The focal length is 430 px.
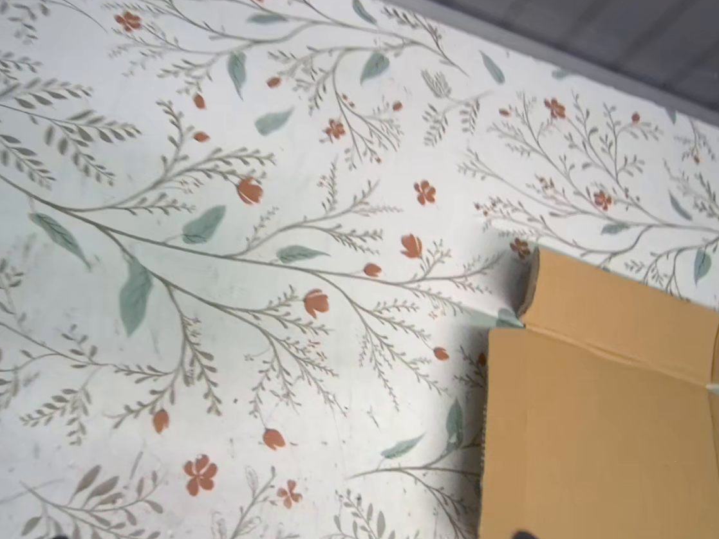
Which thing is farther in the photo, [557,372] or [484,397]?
[557,372]

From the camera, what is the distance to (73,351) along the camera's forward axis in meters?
0.190

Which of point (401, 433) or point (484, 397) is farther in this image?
point (484, 397)

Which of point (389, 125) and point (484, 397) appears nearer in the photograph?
point (484, 397)

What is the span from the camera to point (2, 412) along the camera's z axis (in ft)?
0.557

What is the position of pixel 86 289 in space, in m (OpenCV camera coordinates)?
(-0.139, 0.009, 0.202)

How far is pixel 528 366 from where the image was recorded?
0.930ft

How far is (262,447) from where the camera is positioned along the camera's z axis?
209 mm

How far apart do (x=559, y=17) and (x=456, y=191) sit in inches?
8.01

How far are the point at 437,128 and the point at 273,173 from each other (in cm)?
12.6

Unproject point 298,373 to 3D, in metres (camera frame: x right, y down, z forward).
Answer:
(-0.034, 0.053, 0.229)

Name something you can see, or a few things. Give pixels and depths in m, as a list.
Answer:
- cardboard (640, 460): 0.292 m

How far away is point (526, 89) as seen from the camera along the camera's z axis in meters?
0.372

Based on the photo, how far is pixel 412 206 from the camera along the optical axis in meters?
0.295

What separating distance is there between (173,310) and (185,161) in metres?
0.085

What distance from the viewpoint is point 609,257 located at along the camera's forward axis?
0.345 m

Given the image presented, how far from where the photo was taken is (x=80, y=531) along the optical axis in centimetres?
16.6

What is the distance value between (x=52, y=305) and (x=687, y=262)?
1.417 ft
